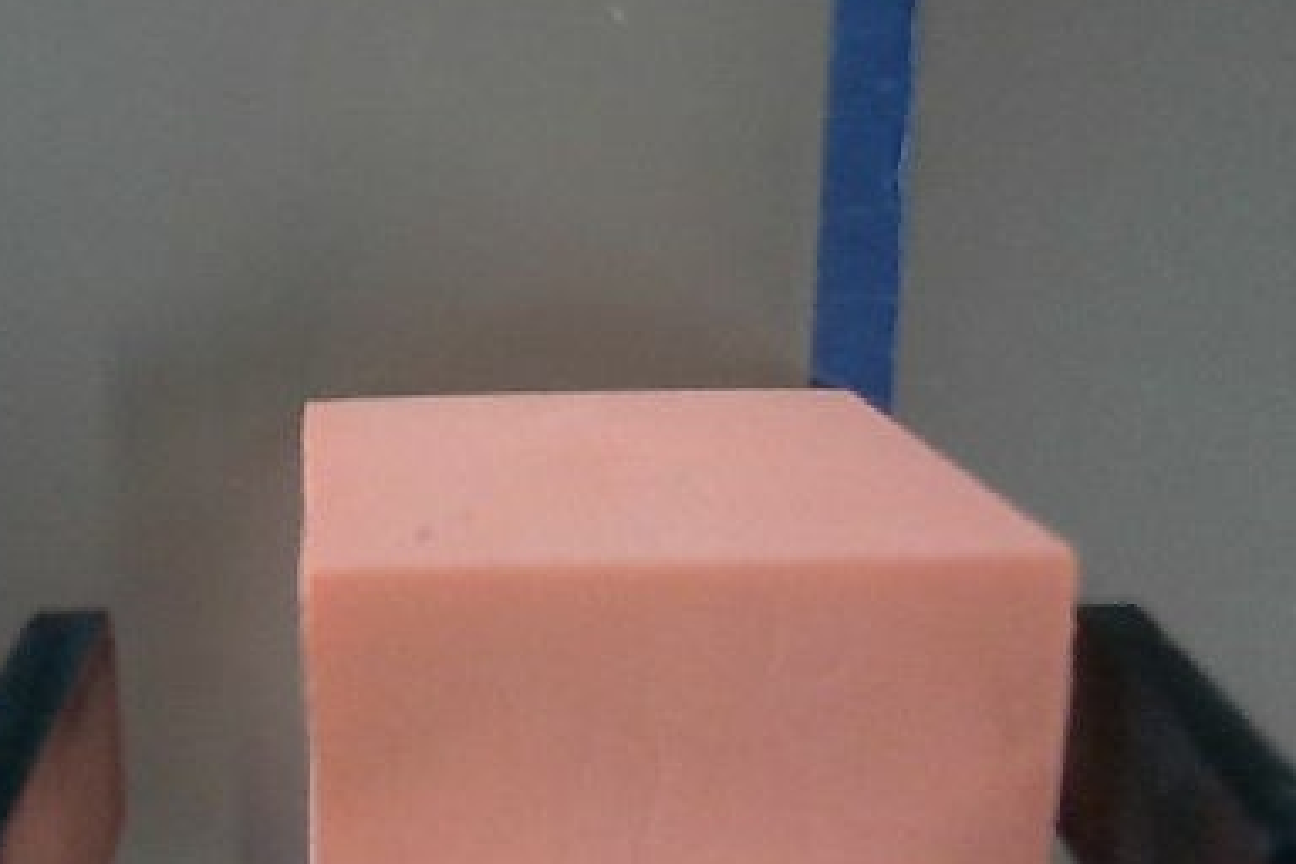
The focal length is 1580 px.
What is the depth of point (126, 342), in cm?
17.7
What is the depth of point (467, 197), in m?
0.177
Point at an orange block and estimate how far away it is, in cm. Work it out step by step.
Position in the image: (690, 680)
Edge pixels: (312, 739), (1061, 739)
Apparent size = 1061 - 312 = 749 px
Physical size ≈ 5.8 cm
Distance from the camera = focal length * physical size / apparent size = 1580 * 5.8 / 749 = 12.2 cm
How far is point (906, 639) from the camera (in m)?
0.120
